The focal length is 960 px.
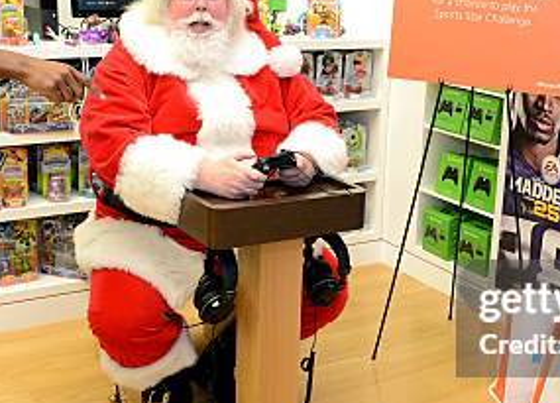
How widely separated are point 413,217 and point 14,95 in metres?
1.75

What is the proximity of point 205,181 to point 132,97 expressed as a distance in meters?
0.35

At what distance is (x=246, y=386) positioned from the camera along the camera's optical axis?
265 cm

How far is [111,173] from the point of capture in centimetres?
260

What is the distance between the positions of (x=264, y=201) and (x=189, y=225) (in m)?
0.21

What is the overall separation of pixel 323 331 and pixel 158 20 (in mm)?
1429

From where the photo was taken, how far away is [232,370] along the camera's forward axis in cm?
298

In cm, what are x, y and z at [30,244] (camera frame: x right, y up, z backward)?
(-92, -16, -363)

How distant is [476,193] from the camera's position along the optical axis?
382 cm

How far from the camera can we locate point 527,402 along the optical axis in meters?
3.03

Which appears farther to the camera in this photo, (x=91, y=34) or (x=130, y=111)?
(x=91, y=34)

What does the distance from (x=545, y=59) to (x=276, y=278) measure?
1138mm

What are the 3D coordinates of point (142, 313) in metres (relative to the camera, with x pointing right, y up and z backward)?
(-0.37, -0.30, -2.65)

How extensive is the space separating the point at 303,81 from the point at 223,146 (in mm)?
388

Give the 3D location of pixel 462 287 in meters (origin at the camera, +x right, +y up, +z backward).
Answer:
(0.74, -0.35, -3.86)

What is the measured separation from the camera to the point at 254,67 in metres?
2.77

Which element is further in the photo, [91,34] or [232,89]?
[91,34]

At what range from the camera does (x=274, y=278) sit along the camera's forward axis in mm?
2544

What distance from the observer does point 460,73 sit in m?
3.11

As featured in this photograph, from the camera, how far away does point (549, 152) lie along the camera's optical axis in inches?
136
